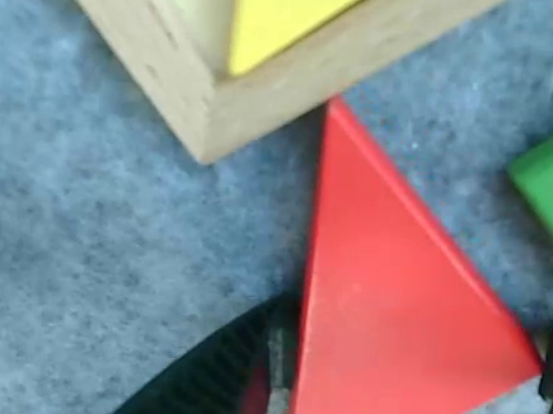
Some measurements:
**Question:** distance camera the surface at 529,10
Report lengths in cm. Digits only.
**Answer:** 8.3

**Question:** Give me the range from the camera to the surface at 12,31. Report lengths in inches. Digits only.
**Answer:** 3.9

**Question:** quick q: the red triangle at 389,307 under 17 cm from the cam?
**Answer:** Yep

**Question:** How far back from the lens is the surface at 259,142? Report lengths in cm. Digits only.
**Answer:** 10.1

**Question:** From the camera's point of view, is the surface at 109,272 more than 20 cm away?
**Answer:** Nope

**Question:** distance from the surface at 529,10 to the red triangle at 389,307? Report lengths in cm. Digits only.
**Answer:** 5.4

